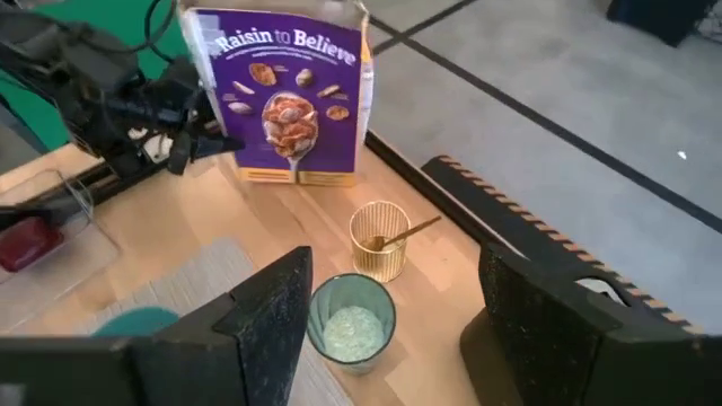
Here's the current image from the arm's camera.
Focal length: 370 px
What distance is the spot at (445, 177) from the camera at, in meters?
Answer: Roughly 1.671 m from the viewpoint.
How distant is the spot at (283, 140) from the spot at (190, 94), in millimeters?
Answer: 145 mm or so.
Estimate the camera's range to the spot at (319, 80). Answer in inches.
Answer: Somewhere near 18.7 in.
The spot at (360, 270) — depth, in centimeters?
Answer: Around 54.6 cm.
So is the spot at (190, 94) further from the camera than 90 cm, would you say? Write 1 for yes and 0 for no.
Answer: 0
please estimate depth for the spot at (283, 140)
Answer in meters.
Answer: Looks like 0.568 m.
